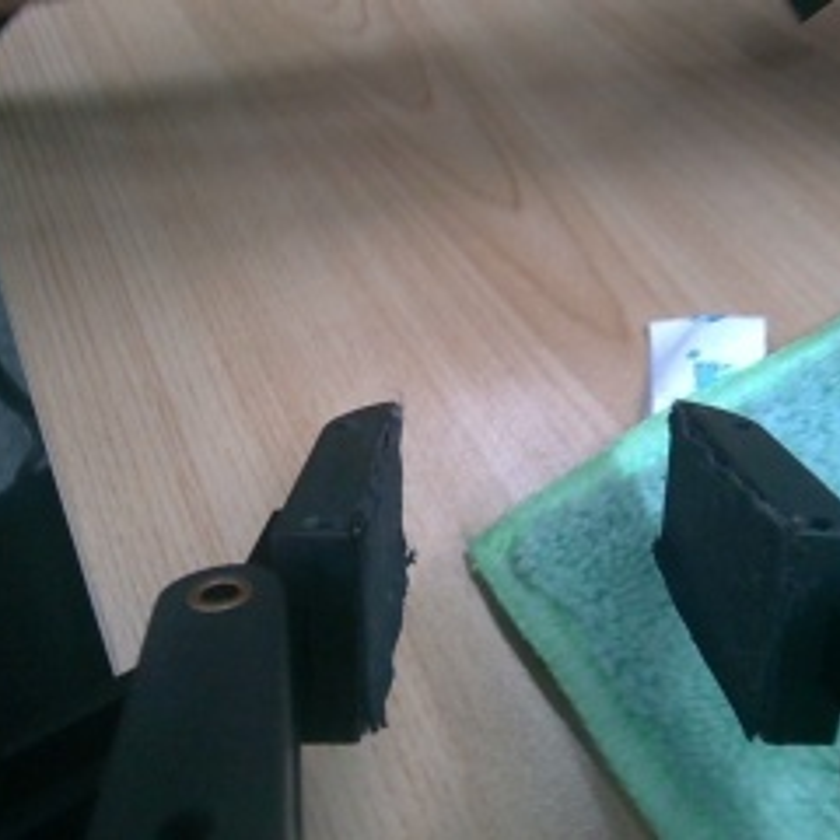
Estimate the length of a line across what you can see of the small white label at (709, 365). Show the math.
Actual span ~ 1.8 cm
Edges: (649, 365), (747, 365)
Span in pixels = 747 - 649 = 98 px
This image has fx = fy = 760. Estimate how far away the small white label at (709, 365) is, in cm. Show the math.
Depth = focal length * actual span / span in pixels = 760 * 1.8 / 98 = 14.0 cm
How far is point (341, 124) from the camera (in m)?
0.176
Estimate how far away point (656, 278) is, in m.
0.150
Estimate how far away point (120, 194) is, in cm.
16.4
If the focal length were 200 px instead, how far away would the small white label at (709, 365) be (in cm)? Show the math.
Depth = focal length * actual span / span in pixels = 200 * 1.8 / 98 = 3.7 cm
